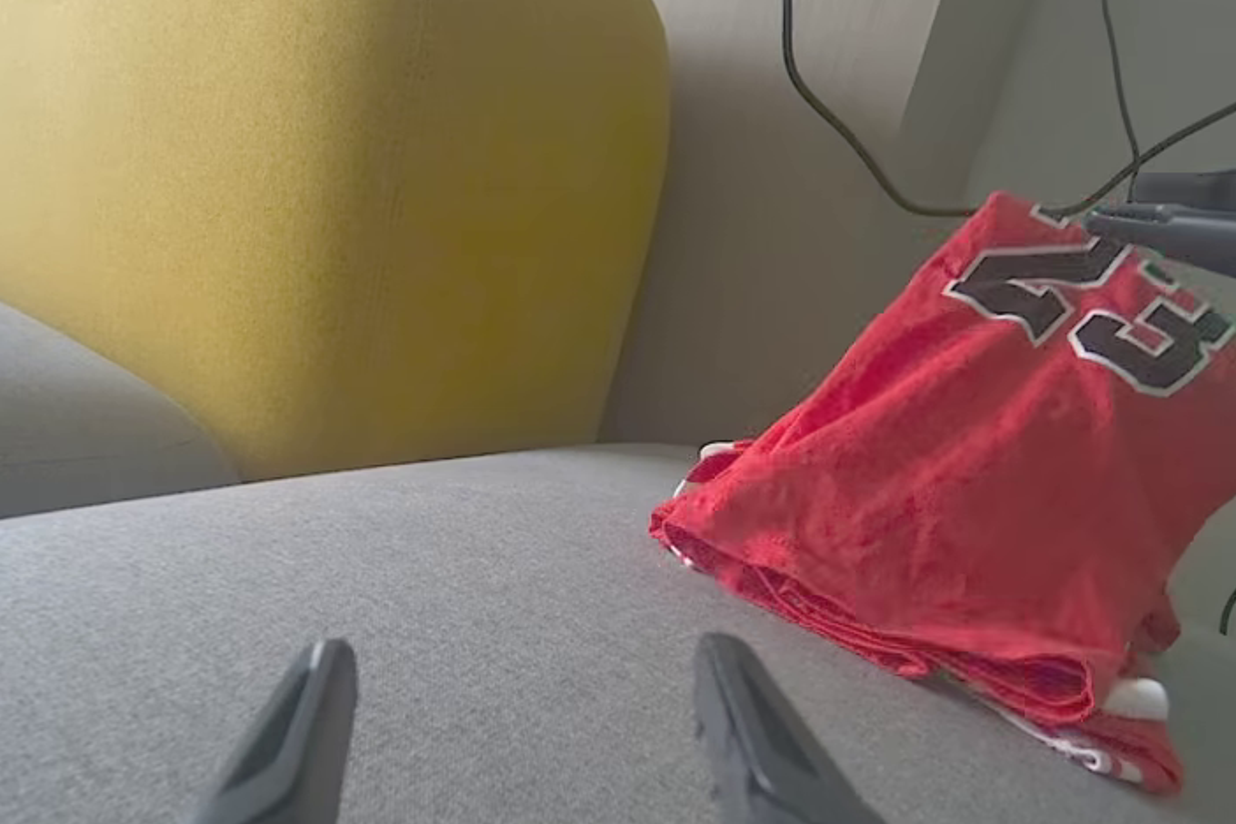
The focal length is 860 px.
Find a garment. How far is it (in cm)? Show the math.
Pixel: (976, 485)
Edge pixels: (903, 676), (1115, 243)
Size in pixels = √((1115 - 903)² + (676 - 243)²) = 482 px
Real size ≈ 16.3 cm
Depth = focal length · real size / size in pixels = 860 · 16.3 / 482 = 29.1 cm
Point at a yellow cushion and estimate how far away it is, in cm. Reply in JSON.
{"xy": [219, 183], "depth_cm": 52.7}
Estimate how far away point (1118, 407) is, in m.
0.259
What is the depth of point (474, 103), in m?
0.498
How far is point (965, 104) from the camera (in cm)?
63.0
